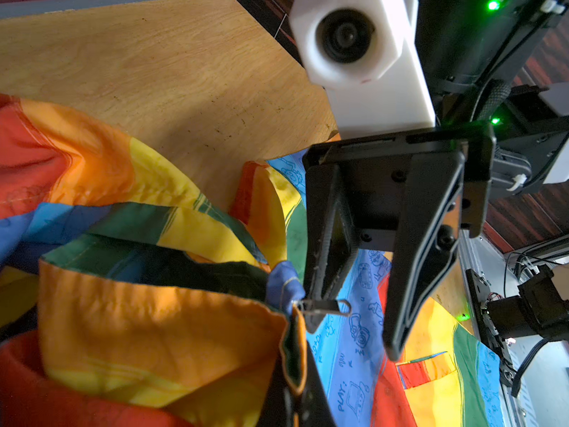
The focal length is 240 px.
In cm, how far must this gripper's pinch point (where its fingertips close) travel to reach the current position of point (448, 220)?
9.0

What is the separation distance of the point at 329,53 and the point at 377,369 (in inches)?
10.95

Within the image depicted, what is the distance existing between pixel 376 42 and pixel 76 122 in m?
0.19

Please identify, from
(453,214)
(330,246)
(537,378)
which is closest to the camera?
(453,214)

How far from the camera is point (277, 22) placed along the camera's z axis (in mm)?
514

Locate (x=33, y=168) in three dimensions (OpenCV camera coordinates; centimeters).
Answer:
(-15.3, -2.6, 14.6)

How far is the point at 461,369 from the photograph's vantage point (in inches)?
13.62

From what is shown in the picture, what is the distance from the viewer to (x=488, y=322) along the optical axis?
43.8 cm

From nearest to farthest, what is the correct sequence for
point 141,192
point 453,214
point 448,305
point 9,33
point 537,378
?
point 453,214 < point 141,192 < point 9,33 < point 448,305 < point 537,378

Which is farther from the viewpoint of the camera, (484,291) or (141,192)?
(484,291)

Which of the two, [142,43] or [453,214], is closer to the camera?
[453,214]

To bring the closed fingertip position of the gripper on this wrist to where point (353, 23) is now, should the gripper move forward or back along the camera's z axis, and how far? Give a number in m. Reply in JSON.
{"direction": "back", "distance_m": 0.017}

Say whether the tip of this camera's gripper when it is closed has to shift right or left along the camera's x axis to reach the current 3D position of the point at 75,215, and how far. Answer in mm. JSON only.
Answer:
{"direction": "left", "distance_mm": 136}

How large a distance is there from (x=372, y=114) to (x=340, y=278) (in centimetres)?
8.3

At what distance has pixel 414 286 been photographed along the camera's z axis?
101 millimetres

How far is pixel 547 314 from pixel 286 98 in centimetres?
53.9

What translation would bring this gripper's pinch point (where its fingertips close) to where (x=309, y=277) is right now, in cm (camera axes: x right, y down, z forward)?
(1.1, -2.3, 1.6)

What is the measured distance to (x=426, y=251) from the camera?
0.330ft

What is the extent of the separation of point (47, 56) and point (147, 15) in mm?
151

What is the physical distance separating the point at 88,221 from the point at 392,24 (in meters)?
0.19

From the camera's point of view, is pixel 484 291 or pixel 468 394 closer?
pixel 468 394

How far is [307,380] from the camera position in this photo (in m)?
0.07

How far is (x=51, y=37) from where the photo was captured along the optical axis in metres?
0.22

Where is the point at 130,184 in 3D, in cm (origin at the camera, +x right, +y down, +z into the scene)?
(-10.8, -1.9, 16.8)

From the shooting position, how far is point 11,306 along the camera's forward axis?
0.421ft

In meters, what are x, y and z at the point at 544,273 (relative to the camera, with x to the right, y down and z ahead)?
(0.429, 0.093, 0.390)

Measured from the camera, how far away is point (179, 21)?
34.2cm
